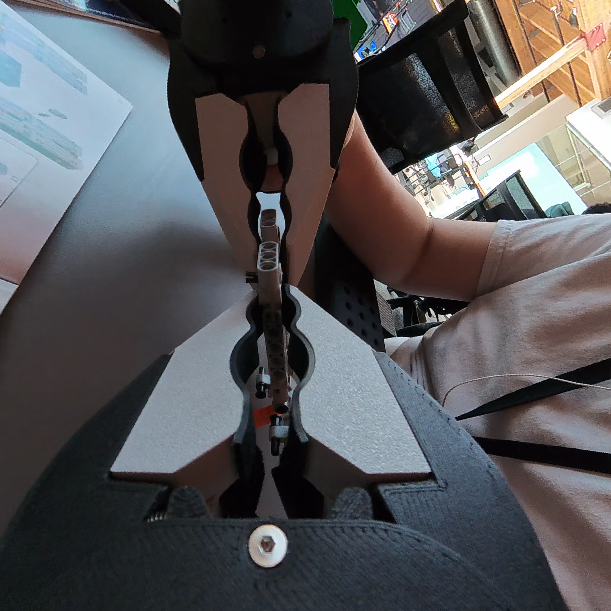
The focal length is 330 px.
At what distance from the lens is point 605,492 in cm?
25.5

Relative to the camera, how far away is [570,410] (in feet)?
0.967

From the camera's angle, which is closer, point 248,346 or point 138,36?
point 248,346

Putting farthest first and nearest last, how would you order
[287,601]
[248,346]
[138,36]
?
[138,36] > [248,346] > [287,601]

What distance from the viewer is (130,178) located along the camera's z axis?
215mm

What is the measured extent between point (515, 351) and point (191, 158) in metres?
0.334

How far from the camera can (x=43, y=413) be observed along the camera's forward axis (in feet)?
0.411

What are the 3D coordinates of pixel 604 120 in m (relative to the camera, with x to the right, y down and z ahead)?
(4.379, -2.719, 5.413)

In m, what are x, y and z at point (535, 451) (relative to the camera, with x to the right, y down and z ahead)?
(0.190, 0.124, 0.287)

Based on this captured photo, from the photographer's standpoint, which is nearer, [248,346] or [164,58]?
[248,346]

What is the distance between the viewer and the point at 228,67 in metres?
0.157

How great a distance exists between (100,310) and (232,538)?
0.153 m

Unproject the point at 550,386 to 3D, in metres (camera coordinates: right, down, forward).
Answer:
(0.212, 0.073, 0.305)

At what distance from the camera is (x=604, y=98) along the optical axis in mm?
5491

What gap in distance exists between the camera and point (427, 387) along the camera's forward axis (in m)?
0.386

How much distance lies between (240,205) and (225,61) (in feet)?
0.223

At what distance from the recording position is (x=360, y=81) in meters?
0.974

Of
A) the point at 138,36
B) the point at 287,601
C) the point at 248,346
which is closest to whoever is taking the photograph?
the point at 287,601

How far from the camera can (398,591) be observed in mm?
45

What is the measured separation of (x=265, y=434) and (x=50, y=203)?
0.592 ft

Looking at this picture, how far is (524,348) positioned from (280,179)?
0.281 m

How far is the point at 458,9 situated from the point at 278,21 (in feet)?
2.921
